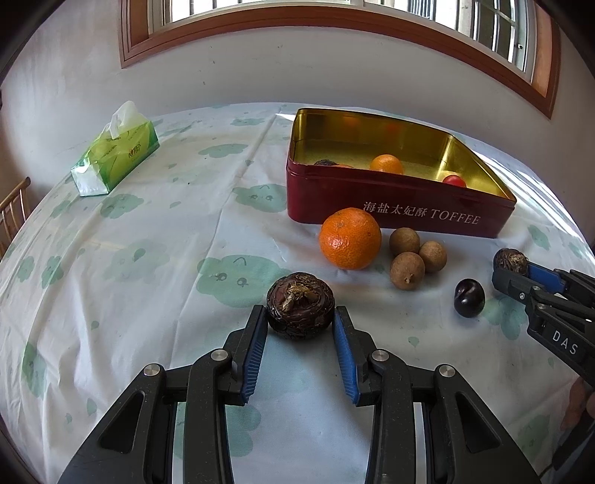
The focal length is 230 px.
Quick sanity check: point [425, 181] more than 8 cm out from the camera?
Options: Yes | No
Yes

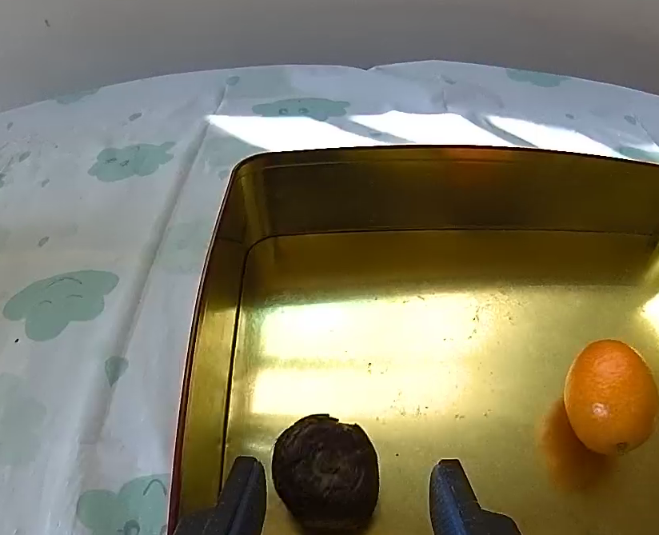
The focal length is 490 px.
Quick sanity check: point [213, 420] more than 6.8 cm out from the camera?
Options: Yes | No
Yes

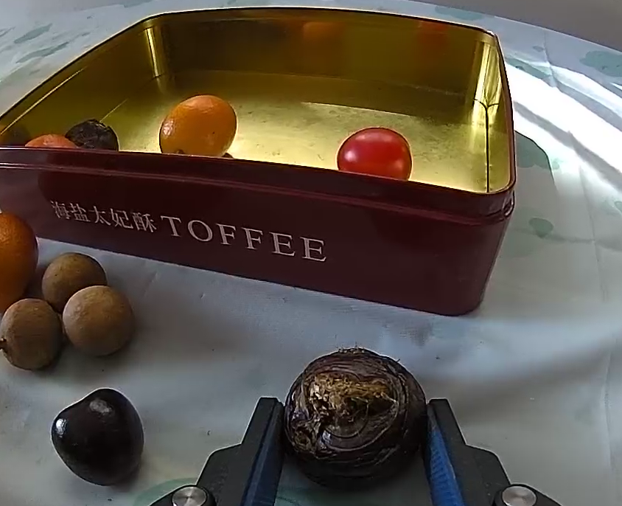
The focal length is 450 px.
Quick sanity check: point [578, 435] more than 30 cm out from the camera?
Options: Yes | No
No

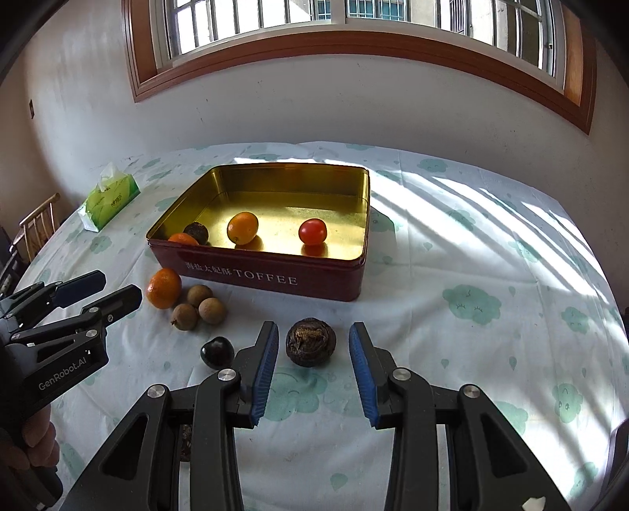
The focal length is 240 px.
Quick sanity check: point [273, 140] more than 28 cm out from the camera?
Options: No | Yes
Yes

